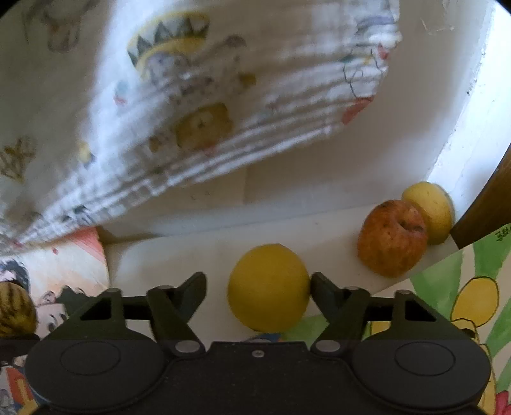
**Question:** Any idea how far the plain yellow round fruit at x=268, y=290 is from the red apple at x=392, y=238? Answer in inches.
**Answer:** 4.2 inches

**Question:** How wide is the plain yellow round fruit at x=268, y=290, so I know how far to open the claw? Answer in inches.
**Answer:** 2.1 inches

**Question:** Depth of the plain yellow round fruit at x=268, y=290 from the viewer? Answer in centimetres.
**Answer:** 13.6 centimetres

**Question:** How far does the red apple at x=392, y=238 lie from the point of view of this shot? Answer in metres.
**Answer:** 0.166 metres

